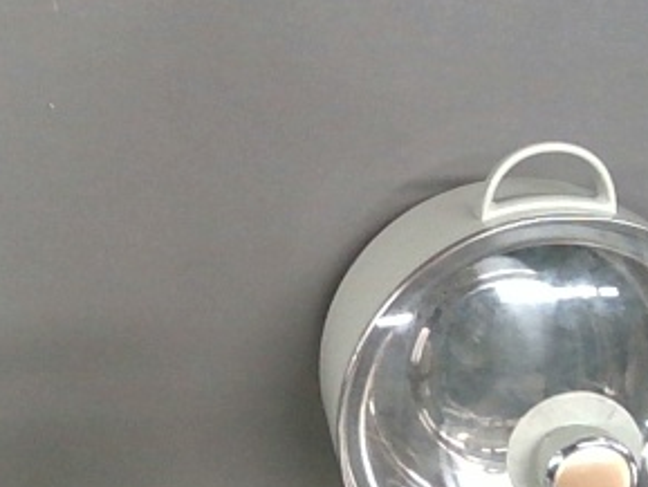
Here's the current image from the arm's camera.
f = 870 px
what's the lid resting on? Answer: the pot
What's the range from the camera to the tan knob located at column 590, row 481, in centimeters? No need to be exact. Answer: The distance from the camera to the tan knob located at column 590, row 481 is 43 cm.
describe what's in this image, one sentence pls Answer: A pale grey pot with a loop handle and a shiny see-through lid sits on a plain dark grey surface, partly cut off at the lower right.
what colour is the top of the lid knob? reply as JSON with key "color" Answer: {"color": "tan"}
